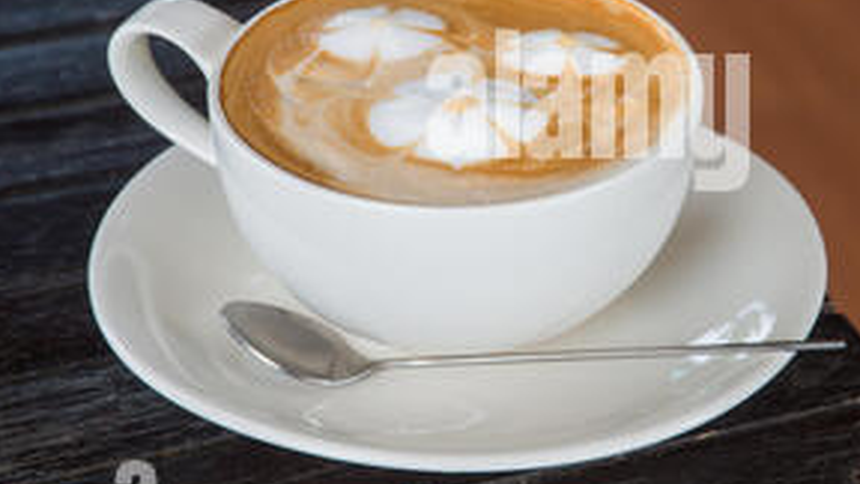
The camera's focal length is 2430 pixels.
(1) Depth estimate for the metal spoon, please.
Solution: approximately 504 mm
(2) Give the depth of the cup rim relative to the camera.
Solution: approximately 479 mm
(3) Quick check: how far is the white ceramic cup at x=419, y=243 from the spoon handle at x=616, y=351?
Solution: approximately 55 mm
(4) Tell me the distance between the camera and the spoon handle at x=616, y=351.
Solution: approximately 512 mm
(5) So which is further, the white ceramic cup at x=419, y=243 or the point at x=64, y=64?
Solution: the point at x=64, y=64
(6) How far off is the white saucer from whoever took this picture?
Solution: approximately 497 mm
